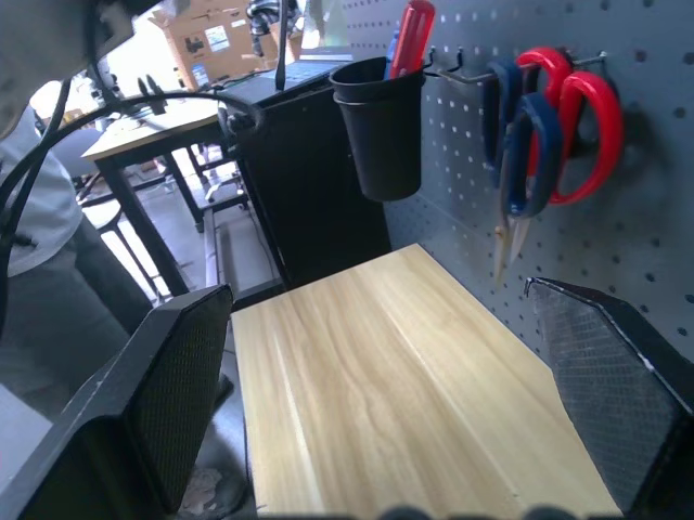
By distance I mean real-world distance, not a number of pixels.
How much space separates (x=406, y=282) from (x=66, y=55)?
430mm

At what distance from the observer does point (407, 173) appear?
40.0 cm

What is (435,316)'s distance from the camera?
48.0 centimetres

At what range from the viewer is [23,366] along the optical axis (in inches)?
28.58

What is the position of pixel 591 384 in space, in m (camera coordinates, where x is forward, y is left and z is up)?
(0.079, -0.046, -0.023)

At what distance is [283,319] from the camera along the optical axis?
21.73 inches

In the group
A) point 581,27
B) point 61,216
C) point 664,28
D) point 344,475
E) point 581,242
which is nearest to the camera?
point 664,28

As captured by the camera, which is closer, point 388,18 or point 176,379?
point 176,379

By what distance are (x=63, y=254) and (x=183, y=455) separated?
84.9 centimetres

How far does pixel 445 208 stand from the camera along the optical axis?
18.63 inches

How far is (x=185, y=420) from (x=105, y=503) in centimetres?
1.7

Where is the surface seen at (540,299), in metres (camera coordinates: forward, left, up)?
(0.101, -0.047, -0.009)

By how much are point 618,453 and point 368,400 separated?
1.155ft

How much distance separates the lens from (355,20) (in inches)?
20.62

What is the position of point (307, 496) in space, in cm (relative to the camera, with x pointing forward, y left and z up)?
(34.2, 2.8, -19.0)

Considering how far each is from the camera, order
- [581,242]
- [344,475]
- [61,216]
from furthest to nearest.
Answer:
[61,216] → [344,475] → [581,242]

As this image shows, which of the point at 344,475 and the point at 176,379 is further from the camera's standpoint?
the point at 344,475

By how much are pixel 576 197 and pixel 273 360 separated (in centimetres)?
36.5

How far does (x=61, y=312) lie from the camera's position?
0.755 meters

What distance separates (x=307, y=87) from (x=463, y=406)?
0.554 metres

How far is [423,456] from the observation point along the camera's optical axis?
1.134 feet

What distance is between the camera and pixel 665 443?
0.202 feet

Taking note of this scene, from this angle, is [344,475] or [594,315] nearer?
[594,315]
